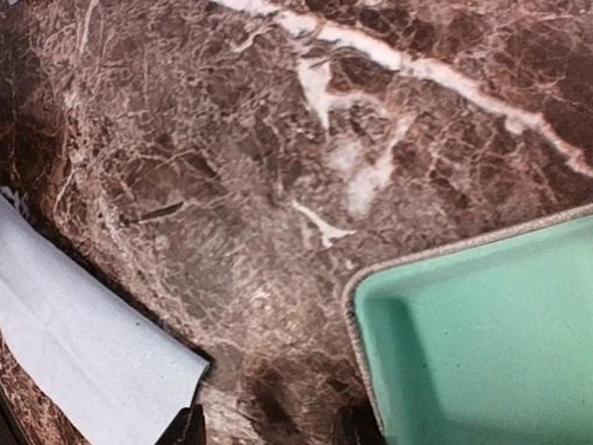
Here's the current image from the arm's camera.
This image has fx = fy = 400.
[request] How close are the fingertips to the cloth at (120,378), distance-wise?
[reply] 5.7 cm
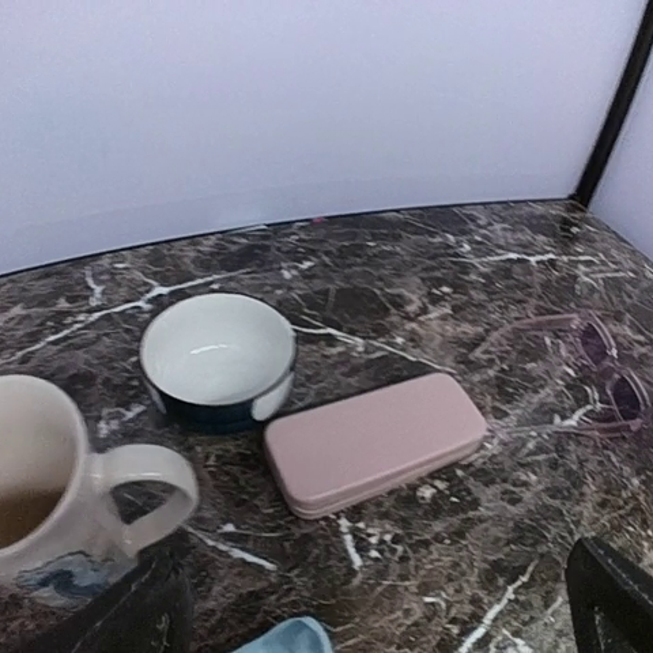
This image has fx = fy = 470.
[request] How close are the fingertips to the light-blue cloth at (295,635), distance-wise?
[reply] 16.1 cm
